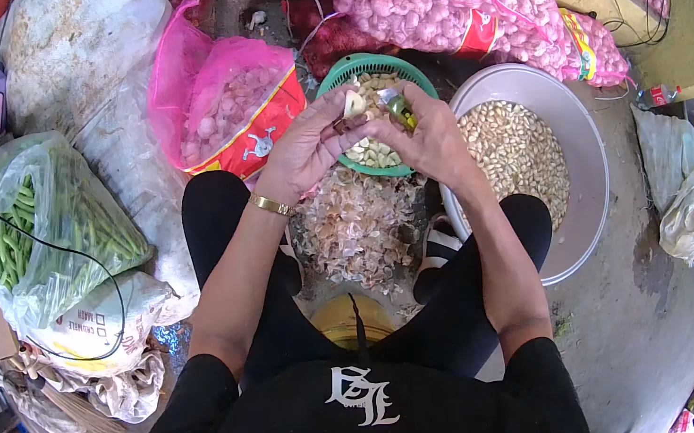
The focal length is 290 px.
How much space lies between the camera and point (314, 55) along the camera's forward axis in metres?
0.719

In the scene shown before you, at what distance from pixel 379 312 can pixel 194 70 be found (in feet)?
2.396

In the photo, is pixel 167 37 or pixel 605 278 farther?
pixel 605 278

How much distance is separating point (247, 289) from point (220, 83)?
425mm

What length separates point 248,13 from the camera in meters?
0.760

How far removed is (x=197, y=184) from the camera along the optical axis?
1.198ft

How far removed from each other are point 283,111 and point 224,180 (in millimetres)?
184

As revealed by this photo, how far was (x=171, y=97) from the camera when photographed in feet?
1.463

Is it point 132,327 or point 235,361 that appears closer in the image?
point 235,361

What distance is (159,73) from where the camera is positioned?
41.4 centimetres

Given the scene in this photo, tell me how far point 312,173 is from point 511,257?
0.813 ft

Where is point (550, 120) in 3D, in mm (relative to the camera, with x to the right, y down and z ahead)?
(652, -312, 732)

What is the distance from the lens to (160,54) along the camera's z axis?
404 millimetres

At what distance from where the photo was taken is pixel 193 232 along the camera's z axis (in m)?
0.361

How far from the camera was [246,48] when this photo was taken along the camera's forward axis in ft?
1.621

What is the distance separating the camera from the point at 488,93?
0.738 metres

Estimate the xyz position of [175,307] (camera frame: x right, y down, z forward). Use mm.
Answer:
(-418, 221, 600)

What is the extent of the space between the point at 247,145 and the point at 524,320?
528 millimetres

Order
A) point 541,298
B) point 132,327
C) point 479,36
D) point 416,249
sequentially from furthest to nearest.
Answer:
point 416,249 > point 479,36 > point 132,327 > point 541,298

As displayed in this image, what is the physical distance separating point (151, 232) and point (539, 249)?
2.199ft

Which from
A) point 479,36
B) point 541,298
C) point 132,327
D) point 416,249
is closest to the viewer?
point 541,298

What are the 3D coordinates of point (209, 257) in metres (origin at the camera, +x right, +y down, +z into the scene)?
(-0.191, 0.056, 0.373)
